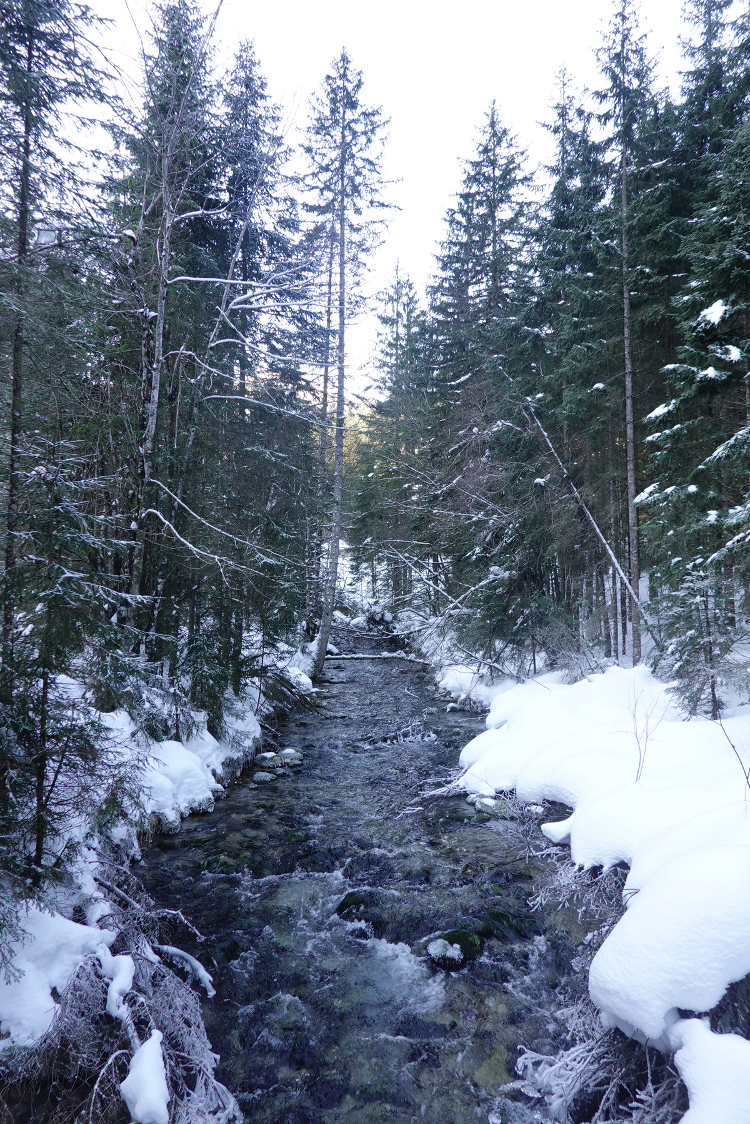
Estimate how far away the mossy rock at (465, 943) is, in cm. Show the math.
Edge pixels: (447, 931), (474, 959)
Real size ≈ 35.6 cm
Size in the image = √((474 − 447)² + (959 − 931)²) = 39 px
Focal length ≈ 500 px
Depth = focal length × real size ÷ size in the image = 500 × 35.6 ÷ 39 = 456.4 cm
